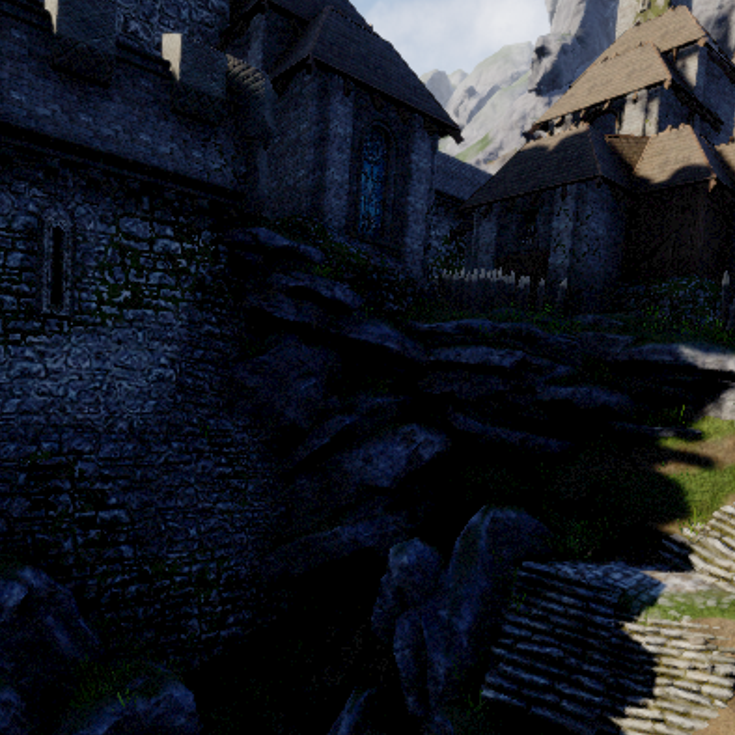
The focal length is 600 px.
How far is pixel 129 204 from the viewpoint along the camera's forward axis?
1629 cm

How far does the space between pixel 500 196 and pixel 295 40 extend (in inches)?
442

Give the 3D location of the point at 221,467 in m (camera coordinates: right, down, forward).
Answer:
(-4.47, 3.09, 17.57)

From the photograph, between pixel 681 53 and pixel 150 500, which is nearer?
pixel 150 500

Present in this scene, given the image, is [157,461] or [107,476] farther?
[157,461]

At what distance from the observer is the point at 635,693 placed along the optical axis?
37.6ft

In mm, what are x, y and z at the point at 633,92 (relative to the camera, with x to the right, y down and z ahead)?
(12508, -12797, 31177)

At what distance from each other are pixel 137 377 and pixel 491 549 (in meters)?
10.7

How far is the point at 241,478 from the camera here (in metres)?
18.0

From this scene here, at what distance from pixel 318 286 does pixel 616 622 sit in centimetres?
1202

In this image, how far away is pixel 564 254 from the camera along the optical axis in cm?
2635

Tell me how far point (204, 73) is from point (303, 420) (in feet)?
32.6

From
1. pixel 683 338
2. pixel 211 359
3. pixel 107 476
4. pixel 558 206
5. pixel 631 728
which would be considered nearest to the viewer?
pixel 631 728

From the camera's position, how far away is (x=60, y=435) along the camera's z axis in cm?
1498

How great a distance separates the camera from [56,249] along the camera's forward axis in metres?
15.1

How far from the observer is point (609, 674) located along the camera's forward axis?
1201cm

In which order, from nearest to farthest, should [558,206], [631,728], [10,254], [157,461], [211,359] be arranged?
[631,728] < [10,254] < [157,461] < [211,359] < [558,206]

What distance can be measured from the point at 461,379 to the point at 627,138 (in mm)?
16788

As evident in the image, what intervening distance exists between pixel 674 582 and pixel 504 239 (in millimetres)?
18422

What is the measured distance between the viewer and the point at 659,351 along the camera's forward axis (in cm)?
1950

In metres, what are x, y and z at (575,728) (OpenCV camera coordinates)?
(3.99, 6.98, 10.97)

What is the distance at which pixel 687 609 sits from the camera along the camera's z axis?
1295 centimetres

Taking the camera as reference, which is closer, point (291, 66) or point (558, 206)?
point (291, 66)
